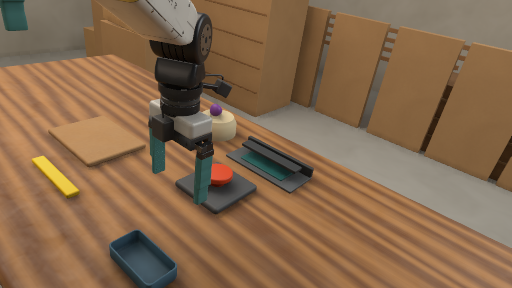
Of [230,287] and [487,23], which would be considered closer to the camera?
[230,287]

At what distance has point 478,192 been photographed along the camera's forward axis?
2475 millimetres

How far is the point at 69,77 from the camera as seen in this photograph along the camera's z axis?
1.286 metres

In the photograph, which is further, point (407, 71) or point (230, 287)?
point (407, 71)

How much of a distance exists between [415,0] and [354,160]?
2.214 meters

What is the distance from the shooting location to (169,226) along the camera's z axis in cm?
67.6

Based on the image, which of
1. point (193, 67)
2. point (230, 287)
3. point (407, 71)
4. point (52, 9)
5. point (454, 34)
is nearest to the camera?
point (193, 67)

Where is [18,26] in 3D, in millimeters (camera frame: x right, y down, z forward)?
(-308, -153, 441)

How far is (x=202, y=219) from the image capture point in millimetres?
705

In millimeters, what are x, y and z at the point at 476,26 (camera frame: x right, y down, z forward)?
(2222, -1184, 3420)

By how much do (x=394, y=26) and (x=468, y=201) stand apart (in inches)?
92.64

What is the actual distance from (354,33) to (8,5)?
2.888m

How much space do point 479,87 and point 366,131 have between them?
0.952 meters

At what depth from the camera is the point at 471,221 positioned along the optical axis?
2157mm

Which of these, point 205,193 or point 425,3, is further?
point 425,3

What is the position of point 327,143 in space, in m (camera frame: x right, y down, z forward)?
(0.601, -0.004, 2.850)

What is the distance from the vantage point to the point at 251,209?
0.753 meters

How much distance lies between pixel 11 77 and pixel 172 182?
0.861m

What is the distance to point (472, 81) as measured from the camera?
2.489 m

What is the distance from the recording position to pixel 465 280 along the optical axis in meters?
0.651

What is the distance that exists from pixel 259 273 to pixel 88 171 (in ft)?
1.555

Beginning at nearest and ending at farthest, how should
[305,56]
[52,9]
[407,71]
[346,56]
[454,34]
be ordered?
[407,71] → [346,56] → [305,56] → [454,34] → [52,9]

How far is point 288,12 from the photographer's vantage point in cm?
286.1
